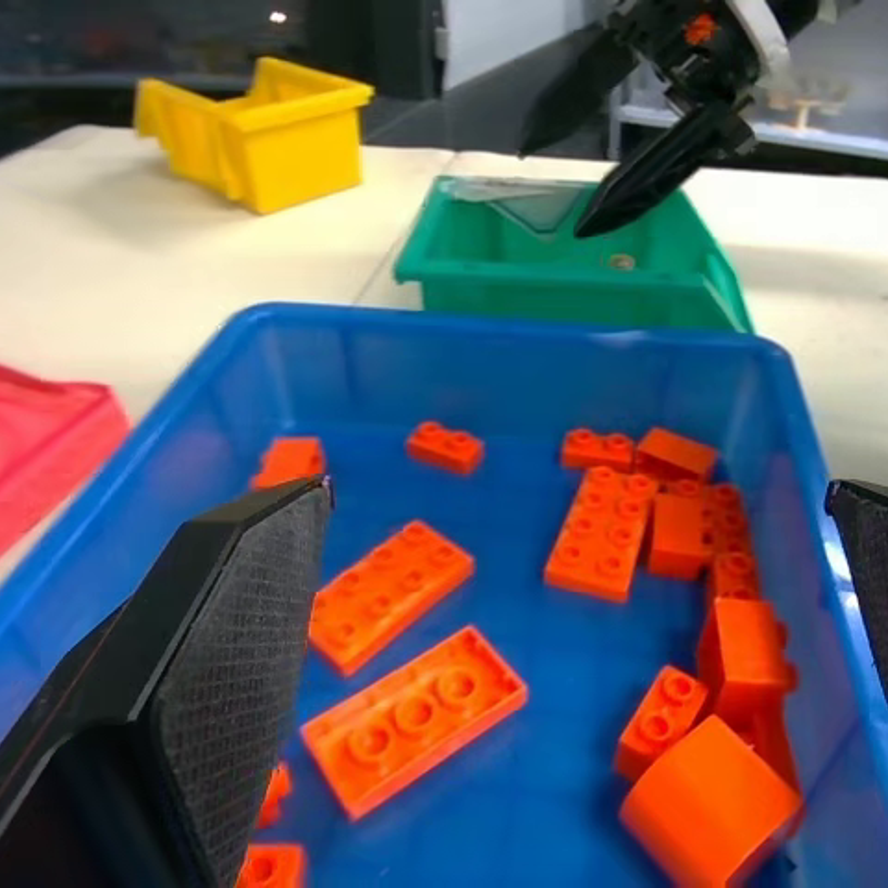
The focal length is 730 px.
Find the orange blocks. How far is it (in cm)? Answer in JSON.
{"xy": [411, 692], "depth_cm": 22.1}
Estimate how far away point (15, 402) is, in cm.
34.5
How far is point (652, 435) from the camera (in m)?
0.320
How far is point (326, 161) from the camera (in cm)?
59.5
